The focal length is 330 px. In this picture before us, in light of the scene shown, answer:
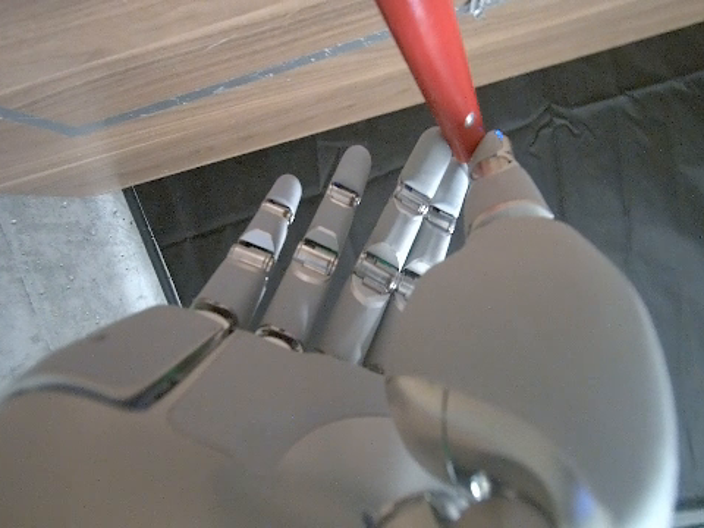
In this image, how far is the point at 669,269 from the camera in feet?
1.84

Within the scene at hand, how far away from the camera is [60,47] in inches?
9.37

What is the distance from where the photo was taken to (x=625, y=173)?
54.9 cm

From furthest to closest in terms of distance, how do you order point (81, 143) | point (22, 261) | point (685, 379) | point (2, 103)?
point (685, 379) → point (22, 261) → point (81, 143) → point (2, 103)

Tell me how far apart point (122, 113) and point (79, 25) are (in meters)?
0.14

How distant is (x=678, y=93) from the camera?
523 millimetres

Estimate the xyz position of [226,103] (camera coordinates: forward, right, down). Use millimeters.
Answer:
(384, -140, -167)

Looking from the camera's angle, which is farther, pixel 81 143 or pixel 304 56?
pixel 81 143

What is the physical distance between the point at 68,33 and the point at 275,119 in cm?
26.4

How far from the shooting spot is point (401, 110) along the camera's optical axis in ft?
1.90

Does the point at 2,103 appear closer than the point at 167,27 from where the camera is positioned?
No

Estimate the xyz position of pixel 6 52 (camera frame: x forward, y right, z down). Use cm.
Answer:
(23.1, -22.3, -12.7)

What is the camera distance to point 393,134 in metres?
0.59

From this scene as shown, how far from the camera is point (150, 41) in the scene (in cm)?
25.3

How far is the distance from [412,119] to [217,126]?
321mm

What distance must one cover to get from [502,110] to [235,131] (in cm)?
43.8

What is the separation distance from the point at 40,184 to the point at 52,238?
0.09 m

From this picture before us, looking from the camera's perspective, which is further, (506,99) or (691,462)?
(691,462)

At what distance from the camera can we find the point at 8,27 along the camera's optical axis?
0.21m

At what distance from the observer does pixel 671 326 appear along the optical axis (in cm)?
57.6

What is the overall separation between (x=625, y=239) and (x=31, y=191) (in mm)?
973

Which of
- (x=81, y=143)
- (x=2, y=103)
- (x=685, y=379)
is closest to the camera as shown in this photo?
(x=2, y=103)

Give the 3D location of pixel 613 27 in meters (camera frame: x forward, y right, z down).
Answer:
(0.441, 0.364, -0.303)
